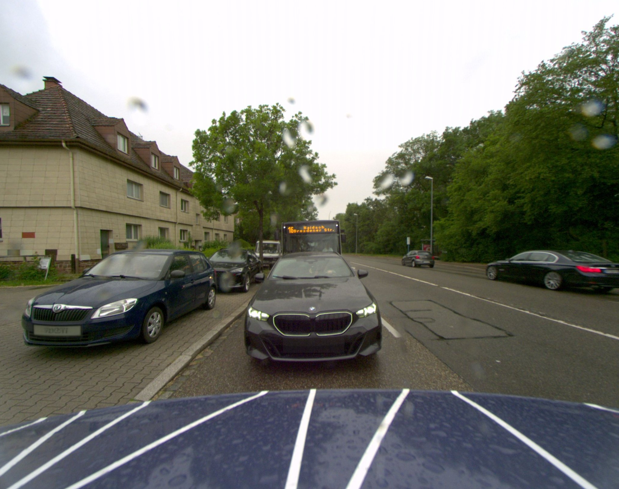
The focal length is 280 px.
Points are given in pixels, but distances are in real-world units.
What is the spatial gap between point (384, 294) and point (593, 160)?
48.7ft

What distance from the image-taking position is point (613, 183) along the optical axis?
1331cm

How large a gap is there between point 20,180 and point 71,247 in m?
3.71

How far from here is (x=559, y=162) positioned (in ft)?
46.3

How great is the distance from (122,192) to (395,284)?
51.9ft

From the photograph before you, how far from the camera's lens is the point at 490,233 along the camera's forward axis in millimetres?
24888

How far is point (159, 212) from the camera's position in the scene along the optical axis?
20109 mm

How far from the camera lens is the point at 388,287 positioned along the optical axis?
11.1 m

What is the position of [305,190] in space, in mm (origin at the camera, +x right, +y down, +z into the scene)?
(-238, -3036, 15651)

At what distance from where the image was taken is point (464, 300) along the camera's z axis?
810cm

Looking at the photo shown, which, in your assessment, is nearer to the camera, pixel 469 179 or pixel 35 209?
pixel 35 209

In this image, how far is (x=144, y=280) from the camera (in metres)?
5.71

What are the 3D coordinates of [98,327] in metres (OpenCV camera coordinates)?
(-2.78, 1.09, 3.64)

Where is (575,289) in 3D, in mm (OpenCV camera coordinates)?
(8852, 1516, 8947)

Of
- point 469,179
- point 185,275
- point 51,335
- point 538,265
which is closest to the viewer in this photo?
point 51,335

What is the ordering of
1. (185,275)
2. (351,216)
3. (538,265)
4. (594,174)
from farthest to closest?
1. (351,216)
2. (594,174)
3. (538,265)
4. (185,275)

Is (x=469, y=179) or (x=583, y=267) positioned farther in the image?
(x=469, y=179)

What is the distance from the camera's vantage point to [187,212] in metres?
25.4

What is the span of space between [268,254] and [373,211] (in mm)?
50531

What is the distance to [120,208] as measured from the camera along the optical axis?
15908 millimetres

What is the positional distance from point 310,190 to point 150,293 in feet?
38.5

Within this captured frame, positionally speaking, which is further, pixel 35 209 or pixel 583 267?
pixel 35 209

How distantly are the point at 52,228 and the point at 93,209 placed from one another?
1824mm
